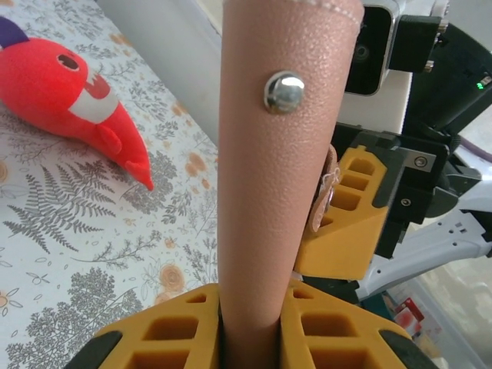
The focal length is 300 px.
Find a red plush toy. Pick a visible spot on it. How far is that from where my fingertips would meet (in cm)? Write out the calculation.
Where the fingertips would meet: at (248, 297), depth ≈ 9.3 cm
Red plush toy: at (50, 88), depth ≈ 31.2 cm
Ahead = object depth − fingertip depth = 31.2 − 9.3 = 21.9 cm
Right of the fingertips ≈ -20.2 cm
Down from the fingertips ≈ -13.5 cm
Total distance = √(ahead² + right² + down²) = √(21.9² + (-20.2)² + (-13.5)²) = 32.7 cm
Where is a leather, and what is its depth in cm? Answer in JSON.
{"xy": [272, 157], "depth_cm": 5.0}
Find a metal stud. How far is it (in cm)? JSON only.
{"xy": [284, 88], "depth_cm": 4.5}
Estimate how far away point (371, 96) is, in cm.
16.7
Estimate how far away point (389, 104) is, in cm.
16.7
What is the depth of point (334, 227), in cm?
11.0
